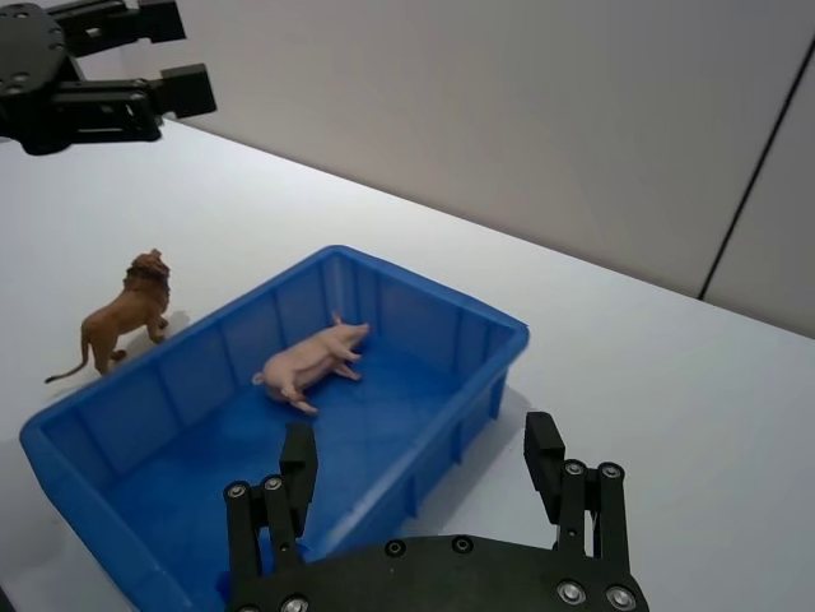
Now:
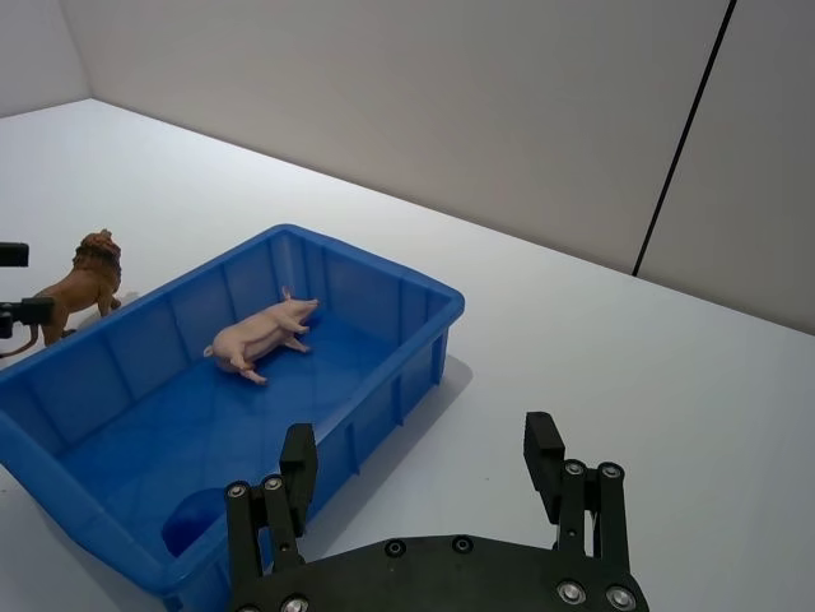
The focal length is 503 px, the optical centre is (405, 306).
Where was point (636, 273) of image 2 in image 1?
[702, 297]
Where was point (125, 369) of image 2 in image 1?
[175, 397]
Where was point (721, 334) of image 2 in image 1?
[806, 368]
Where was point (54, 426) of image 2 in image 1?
[104, 457]
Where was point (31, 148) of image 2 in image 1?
[83, 162]
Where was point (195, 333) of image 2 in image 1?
[245, 359]
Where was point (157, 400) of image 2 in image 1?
[206, 429]
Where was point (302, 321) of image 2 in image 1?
[353, 348]
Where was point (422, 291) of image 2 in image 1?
[483, 321]
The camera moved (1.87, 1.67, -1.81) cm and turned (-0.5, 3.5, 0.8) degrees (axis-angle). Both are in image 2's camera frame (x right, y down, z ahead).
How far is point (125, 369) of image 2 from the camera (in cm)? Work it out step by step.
Match in image 1: (175, 397)
Lens distortion: small
Without the rotation = (175, 397) rotated by (0.5, -3.5, -0.8) degrees = (138, 399)
Disparity in y = 399 - 369 = 30 px
Pixels from centre = 399 - 306 = 93 px
Depth = (focal length * move down - pixels from centre * move ahead) / disparity = (503 * 1.67 - 93 * (-1.81)) / 30 = (840.01 - (-168.33)) / 30 = 1008.34 / 30 = 33.6 cm
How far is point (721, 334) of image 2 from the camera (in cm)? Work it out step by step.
Match in image 1: (806, 368)
Lens distortion: small
Without the rotation = (806, 368) rotated by (0.5, -3.5, -0.8) degrees = (758, 356)
Disparity in x = 758 - 721 = 37 px
Pixels from centre = 758 - 405 = 353 px
Depth = (focal length * move right - pixels from centre * move ahead) / disparity = (503 * 1.87 - 353 * (-1.81)) / 37 = (940.61 - (-638.93)) / 37 = 1579.54 / 37 = 42.7 cm
